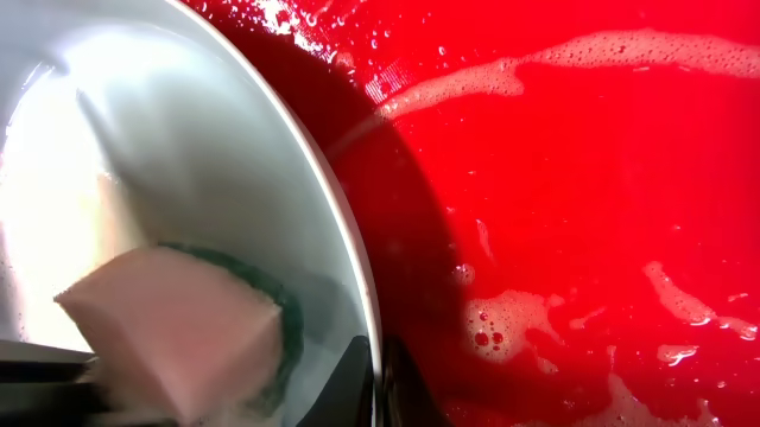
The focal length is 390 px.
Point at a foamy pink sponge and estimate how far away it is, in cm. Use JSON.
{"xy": [178, 325], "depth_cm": 9.0}
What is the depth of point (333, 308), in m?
0.096
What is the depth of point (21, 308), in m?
0.152
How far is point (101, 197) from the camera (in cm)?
12.1
